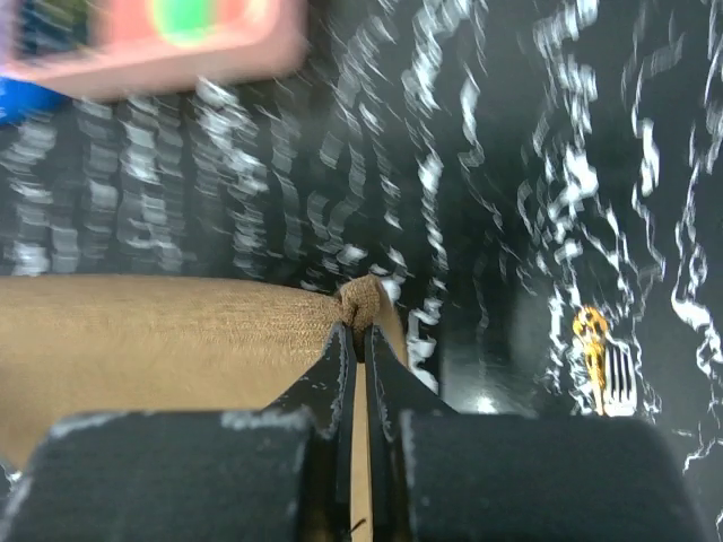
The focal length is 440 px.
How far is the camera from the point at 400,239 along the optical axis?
40.8 cm

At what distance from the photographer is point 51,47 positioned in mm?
439

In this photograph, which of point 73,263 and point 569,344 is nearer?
point 569,344

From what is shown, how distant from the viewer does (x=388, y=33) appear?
0.414m

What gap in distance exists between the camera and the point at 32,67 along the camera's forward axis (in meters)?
0.431

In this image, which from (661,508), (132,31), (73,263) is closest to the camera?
(661,508)

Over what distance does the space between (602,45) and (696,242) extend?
17.9cm

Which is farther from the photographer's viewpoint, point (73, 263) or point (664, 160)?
point (73, 263)

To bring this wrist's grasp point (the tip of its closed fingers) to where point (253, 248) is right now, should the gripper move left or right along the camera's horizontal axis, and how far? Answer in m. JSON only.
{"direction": "left", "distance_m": 0.112}

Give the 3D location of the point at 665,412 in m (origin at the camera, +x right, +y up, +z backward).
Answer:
(0.240, -0.109, -0.350)

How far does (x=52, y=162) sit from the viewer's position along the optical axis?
518 millimetres

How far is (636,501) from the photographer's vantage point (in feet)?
0.096

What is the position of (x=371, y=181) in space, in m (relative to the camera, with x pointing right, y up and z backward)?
(0.005, 0.089, -0.416)

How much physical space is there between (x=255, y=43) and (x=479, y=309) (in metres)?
0.303

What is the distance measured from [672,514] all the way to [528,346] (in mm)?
371

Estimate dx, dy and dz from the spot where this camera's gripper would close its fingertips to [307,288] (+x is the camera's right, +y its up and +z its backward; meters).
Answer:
(-0.055, 0.007, -0.282)

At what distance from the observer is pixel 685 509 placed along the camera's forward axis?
0.100 ft

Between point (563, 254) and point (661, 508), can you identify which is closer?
point (661, 508)

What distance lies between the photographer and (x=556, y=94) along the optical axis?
374 mm

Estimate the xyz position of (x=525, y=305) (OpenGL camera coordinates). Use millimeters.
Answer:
(137, -25, -379)

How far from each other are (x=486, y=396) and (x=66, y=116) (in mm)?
558

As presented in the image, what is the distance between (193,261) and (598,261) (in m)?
0.387

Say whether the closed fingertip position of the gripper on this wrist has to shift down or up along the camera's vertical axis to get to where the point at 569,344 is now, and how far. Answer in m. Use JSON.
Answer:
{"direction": "down", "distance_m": 0.039}

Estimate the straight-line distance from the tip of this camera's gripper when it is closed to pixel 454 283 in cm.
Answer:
25.9

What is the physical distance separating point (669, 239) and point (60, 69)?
565mm

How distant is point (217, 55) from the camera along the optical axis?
1.313 feet

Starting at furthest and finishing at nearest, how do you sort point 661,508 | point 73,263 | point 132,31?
point 73,263 → point 132,31 → point 661,508
